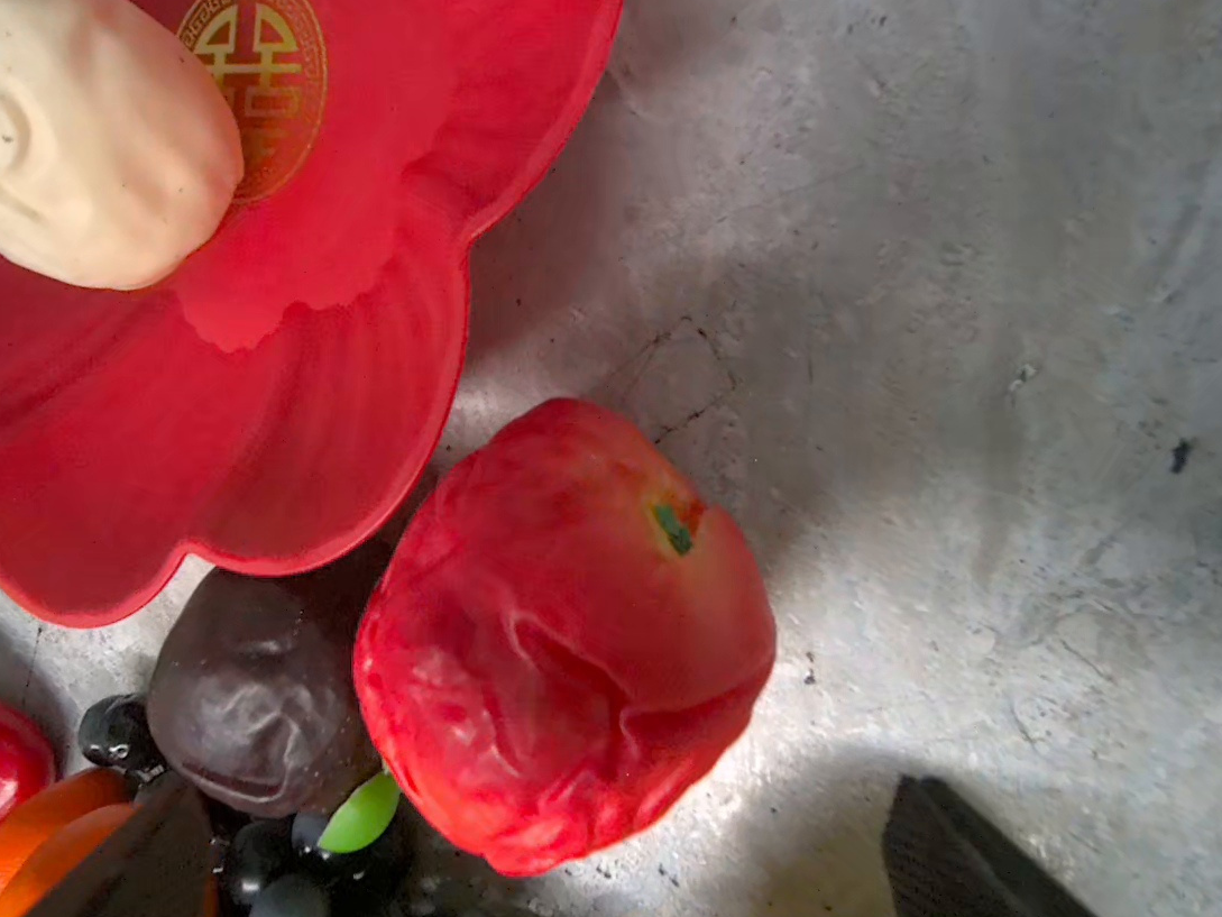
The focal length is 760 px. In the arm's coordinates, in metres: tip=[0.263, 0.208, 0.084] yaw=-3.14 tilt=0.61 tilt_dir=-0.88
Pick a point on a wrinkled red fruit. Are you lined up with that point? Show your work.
Wrinkled red fruit: at (556, 635)
Where the gripper would land, going straight down: (589, 756)
Error right in the picture ≈ -0.003 m
Error up in the picture ≈ 0.017 m
Picture right, in the arm's axes = (cos(yaw), sin(yaw)) = (cos(-3.14), sin(-3.14)) = (-1.000, -0.002)
Picture up, in the arm's axes = (-sin(yaw), cos(yaw)) = (0.002, -1.000)
Move = error right × picture right + error up × picture up = -0.003 × (-1.000, -0.002) + 0.017 × (0.002, -1.000) = (0.003, -0.017) m
Goal = tip + move = (0.263, 0.208) + (0.003, -0.017) = (0.266, 0.191) m
Length of the move = √(0.003² + (-0.017)²) = 0.017 m
Lined up (within 0.02 m)? 0.017 < 0.02, so yes
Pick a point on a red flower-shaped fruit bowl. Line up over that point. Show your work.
Red flower-shaped fruit bowl: at (139, 429)
Where the gripper would land, going straight down: (589, 756)
Error right in the picture ≈ -0.141 m
Error up in the picture ≈ 0.040 m
Picture right, in the arm's axes = (cos(yaw), sin(yaw)) = (cos(-3.14), sin(-3.14)) = (-1.000, -0.002)
Picture up, in the arm's axes = (-sin(yaw), cos(yaw)) = (0.002, -1.000)
Move = error right × picture right + error up × picture up = -0.141 × (-1.000, -0.002) + 0.040 × (0.002, -1.000) = (0.141, -0.040) m
Goal = tip + move = (0.263, 0.208) + (0.141, -0.040) = (0.404, 0.168) m
Length of the move = √(0.141² + (-0.040)²) = 0.147 m
Already lined up (within 0.02 m)? 0.147 ≥ 0.02, so no
